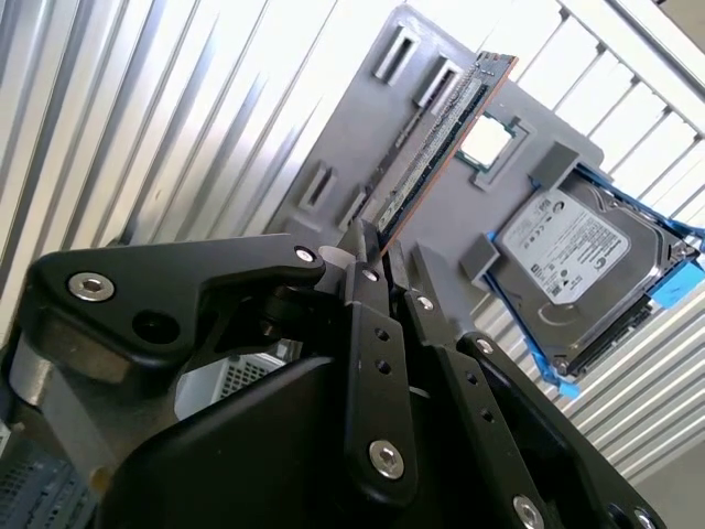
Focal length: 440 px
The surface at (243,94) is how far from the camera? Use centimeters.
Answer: Along the camera's viewing axis, the surface at (243,94) is 32.3 centimeters out.
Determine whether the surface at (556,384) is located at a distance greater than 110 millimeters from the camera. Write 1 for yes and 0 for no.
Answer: 1
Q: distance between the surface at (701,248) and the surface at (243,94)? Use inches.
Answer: Measured point to point, the surface at (701,248) and the surface at (243,94) are 12.0 inches apart.
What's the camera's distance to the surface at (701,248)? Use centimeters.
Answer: From the viewpoint of this photo, the surface at (701,248) is 22.6 centimeters away.
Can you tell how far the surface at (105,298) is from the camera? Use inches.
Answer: From where the picture was taken, the surface at (105,298) is about 2.6 inches away.
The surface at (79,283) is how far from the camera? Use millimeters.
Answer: The camera is separated from the surface at (79,283) by 67 millimeters.
